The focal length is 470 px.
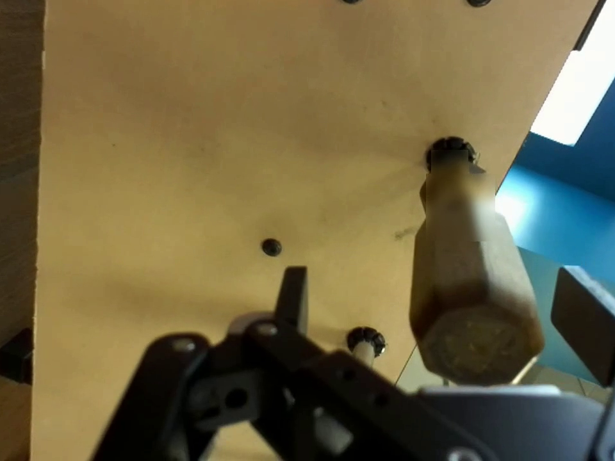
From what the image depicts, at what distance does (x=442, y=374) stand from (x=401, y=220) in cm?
18.6

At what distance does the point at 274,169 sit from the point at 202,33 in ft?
0.30

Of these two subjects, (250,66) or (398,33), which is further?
(250,66)

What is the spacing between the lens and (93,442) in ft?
1.63

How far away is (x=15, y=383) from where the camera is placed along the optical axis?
4.844 ft

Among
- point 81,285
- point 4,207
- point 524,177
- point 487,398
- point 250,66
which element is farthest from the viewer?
point 524,177

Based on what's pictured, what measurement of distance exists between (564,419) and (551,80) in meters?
0.22

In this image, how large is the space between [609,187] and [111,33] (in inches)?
151.71

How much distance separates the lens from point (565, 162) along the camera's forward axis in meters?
3.38

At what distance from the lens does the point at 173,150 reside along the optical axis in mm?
326

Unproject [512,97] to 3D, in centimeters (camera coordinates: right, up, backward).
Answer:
(11.6, 7.5, -25.8)

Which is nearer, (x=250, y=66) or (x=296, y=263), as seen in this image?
(x=250, y=66)

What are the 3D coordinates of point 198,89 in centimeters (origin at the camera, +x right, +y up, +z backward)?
(-6.8, 8.9, -30.3)

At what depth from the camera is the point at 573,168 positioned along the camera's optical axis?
3.37m

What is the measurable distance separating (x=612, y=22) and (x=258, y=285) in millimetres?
3532

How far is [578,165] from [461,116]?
3.66 m

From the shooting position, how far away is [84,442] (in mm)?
499

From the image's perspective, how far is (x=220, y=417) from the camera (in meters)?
0.12

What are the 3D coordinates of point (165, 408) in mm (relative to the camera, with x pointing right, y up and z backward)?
(-26, -33, -90)

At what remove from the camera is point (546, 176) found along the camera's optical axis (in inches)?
135.94

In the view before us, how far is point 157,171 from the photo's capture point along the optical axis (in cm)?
33.6

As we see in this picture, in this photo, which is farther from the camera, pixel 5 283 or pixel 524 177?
pixel 524 177

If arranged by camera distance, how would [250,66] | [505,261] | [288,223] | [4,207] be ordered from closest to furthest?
[505,261] < [250,66] < [288,223] < [4,207]
